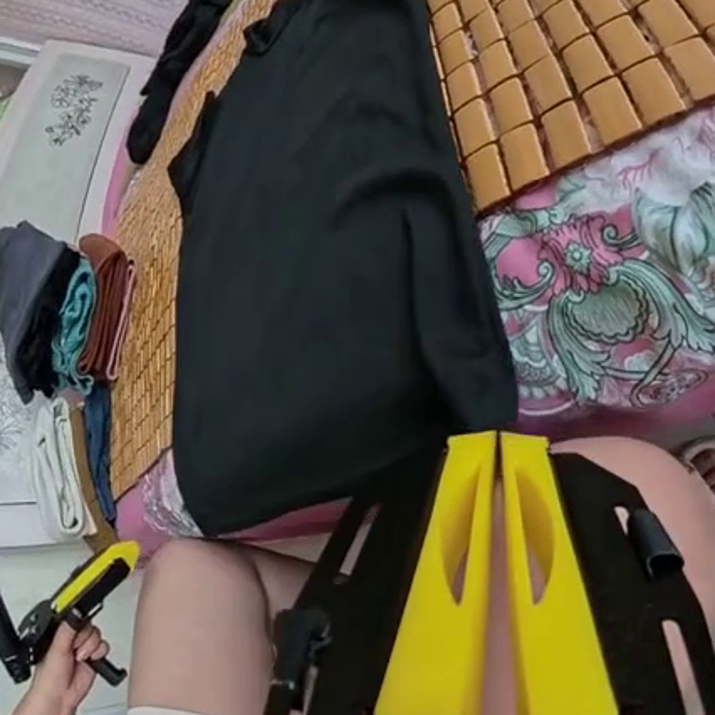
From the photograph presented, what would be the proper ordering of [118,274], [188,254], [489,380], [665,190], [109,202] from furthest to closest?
[109,202], [118,274], [188,254], [489,380], [665,190]

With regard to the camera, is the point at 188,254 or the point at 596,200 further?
the point at 188,254

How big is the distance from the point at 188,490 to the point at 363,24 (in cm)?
49.3

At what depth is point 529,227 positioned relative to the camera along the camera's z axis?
21.2cm

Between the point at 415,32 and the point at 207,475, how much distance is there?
0.42m

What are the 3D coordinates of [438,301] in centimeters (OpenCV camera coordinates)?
(4.1, -2.9, 24.3)

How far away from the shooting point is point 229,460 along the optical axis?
42.3cm

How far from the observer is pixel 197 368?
0.50 meters

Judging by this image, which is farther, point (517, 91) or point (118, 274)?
point (118, 274)

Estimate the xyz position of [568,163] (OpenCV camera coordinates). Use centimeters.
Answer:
(9.1, -9.3, 19.5)

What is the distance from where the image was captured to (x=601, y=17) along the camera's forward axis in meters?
0.19

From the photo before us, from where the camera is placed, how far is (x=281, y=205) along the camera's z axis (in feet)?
1.32

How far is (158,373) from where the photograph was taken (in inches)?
25.96

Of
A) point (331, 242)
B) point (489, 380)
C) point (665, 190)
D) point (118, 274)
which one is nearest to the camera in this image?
point (665, 190)

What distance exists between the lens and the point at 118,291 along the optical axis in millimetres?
910

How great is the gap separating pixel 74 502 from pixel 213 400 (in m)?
0.67

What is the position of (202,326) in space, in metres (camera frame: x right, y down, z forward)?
(-0.166, -0.035, 0.504)

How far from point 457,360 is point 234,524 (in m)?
0.35

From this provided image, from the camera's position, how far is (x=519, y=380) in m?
0.22

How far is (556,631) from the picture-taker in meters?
0.06

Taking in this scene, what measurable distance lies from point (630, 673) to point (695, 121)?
20.7cm

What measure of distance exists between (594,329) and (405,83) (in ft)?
0.73

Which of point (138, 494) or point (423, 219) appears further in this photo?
point (138, 494)
